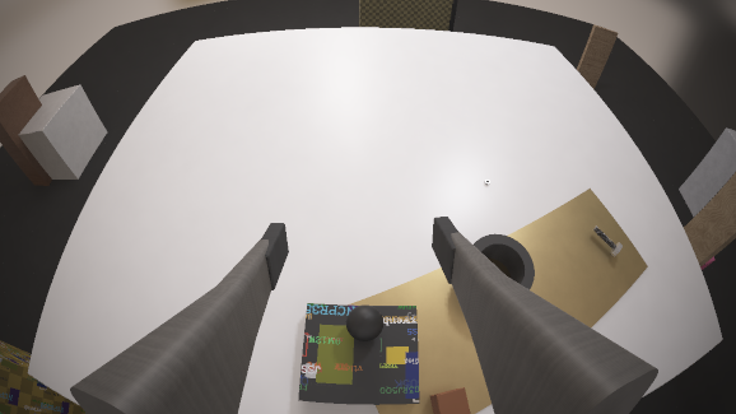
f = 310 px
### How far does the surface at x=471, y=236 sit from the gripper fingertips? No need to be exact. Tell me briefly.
17 in, roughly.

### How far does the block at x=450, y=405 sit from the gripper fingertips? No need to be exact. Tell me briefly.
13 in, roughly.

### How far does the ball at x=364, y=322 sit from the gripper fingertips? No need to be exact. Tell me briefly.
10 in, roughly.

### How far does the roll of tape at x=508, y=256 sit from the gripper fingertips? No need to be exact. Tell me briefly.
16 in, roughly.

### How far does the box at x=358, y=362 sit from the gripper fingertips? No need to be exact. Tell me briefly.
12 in, roughly.

